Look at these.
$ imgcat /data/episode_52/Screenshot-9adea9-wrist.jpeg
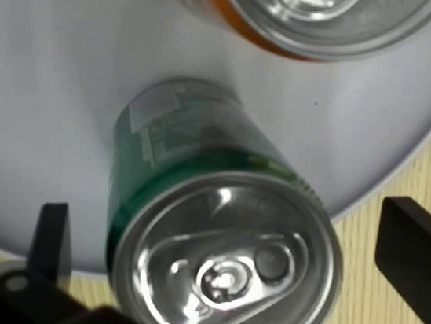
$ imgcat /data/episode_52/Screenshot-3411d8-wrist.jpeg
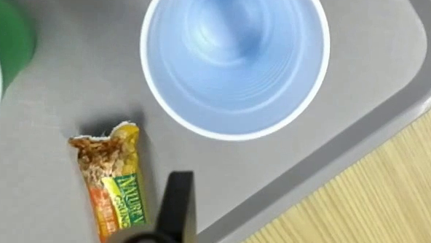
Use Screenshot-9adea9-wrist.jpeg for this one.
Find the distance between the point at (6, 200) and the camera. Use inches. ~9.0 in
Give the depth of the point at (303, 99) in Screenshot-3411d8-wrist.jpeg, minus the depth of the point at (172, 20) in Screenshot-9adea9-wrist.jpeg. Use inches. 2.1 in
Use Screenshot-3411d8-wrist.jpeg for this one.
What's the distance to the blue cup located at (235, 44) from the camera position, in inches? ~14.9 in
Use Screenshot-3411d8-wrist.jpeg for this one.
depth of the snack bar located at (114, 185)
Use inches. ~14.9 in
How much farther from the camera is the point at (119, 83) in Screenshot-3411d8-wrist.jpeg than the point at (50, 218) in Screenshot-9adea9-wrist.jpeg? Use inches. 9.7 in
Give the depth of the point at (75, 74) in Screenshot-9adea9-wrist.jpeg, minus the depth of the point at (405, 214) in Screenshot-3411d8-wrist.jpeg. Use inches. -8.3 in
